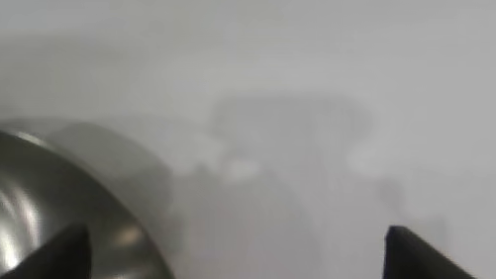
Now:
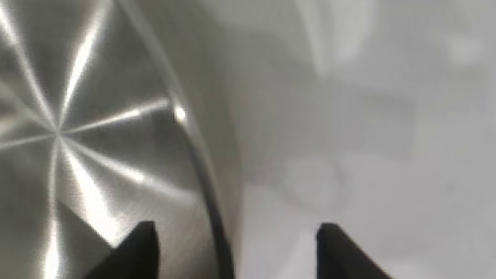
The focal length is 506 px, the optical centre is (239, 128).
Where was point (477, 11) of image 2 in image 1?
[150, 107]
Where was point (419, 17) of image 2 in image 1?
[123, 117]
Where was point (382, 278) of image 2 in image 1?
on the gripper
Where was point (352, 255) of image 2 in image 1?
on the gripper
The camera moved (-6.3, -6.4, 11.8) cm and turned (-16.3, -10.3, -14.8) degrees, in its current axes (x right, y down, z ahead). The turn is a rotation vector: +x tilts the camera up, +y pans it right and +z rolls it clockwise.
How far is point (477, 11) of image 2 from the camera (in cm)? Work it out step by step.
Same point in image 1: (150, 107)
Lens distortion: small
Corrected for the turn = (150, 107) rotated by (16.3, 10.3, 14.8) degrees = (267, -52)
Shift in x = 267 - 477 = -210 px
Pixels from centre = 267 - 239 = 28 px
Depth = (focal length * move right - pixels from centre * move ahead) / shift = (506 * (-6.3) - 28 * 11.8) / (-210) = (-3187.8 - 330.4) / (-210) = -3518.2 / (-210) = 16.8 cm
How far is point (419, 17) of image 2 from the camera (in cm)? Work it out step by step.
Same point in image 1: (123, 117)
Lens distortion: small
Corrected for the turn = (123, 117) rotated by (16.3, 10.3, 14.8) degrees = (238, -48)
Shift in x = 238 - 419 = -181 px
Pixels from centre = 238 - 239 = -1 px
Depth = (focal length * move right - pixels from centre * move ahead) / shift = (506 * (-6.3) - (-1) * 11.8) / (-181) = (-3187.8 - (-11.8)) / (-181) = -3176 / (-181) = 17.5 cm
